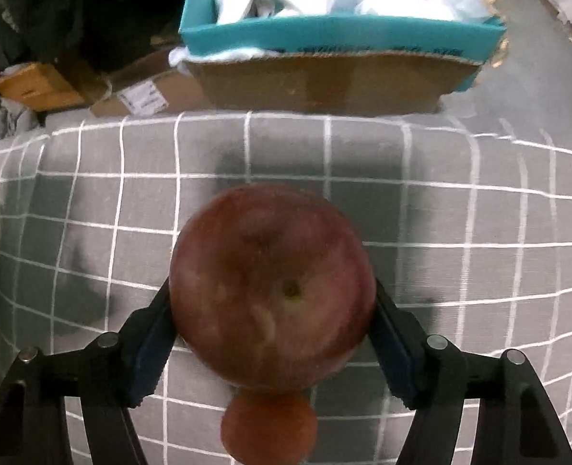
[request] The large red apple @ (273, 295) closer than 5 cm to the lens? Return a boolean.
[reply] False
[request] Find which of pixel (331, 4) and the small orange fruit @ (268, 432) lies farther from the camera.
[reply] Pixel (331, 4)
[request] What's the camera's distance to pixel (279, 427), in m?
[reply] 0.104 m
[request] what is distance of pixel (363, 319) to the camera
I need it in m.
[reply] 0.089 m
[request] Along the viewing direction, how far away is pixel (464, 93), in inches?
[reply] 22.8 in
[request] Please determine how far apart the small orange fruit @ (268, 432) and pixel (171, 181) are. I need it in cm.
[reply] 13.6 cm
